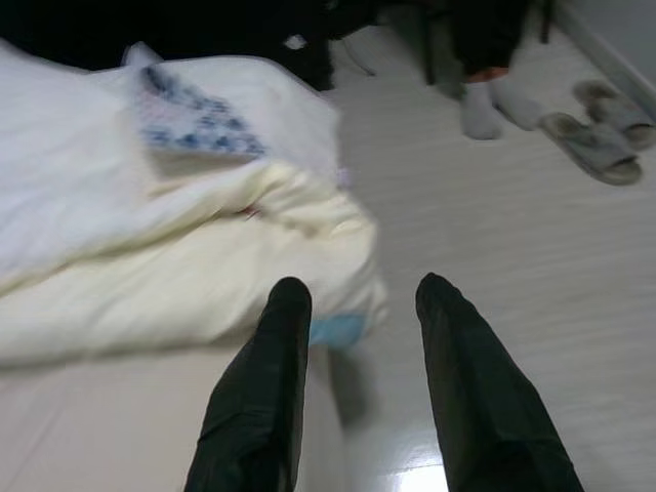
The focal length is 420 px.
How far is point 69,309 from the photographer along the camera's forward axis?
374mm

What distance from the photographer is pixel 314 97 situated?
0.718 metres

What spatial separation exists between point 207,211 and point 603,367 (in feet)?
2.620

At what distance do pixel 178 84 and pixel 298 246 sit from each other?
1.003ft

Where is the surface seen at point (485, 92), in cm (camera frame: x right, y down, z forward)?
(42.9, -42.5, 116.9)

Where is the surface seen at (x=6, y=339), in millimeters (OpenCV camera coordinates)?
(-299, 88, 382)

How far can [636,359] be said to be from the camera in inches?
31.46

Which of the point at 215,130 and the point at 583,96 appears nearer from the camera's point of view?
the point at 215,130

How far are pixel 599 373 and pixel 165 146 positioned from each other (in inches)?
33.42

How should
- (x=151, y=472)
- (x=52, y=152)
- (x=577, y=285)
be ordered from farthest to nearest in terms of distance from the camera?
1. (x=577, y=285)
2. (x=52, y=152)
3. (x=151, y=472)

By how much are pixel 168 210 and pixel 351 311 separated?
19.8 centimetres

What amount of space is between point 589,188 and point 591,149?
97 millimetres

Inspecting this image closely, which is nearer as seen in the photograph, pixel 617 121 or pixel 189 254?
pixel 189 254

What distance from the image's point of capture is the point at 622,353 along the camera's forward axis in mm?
806

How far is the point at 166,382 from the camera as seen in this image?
378mm

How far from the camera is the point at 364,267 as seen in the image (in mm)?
391

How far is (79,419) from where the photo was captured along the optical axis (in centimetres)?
37.1

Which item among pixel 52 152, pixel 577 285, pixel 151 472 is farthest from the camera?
pixel 577 285

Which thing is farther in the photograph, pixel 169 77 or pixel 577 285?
pixel 577 285

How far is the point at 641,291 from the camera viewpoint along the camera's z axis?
854mm

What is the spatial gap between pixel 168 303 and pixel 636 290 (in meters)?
0.911

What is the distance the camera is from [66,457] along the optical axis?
1.164 feet

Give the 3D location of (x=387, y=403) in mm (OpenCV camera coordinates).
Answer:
(106, 305, 800)
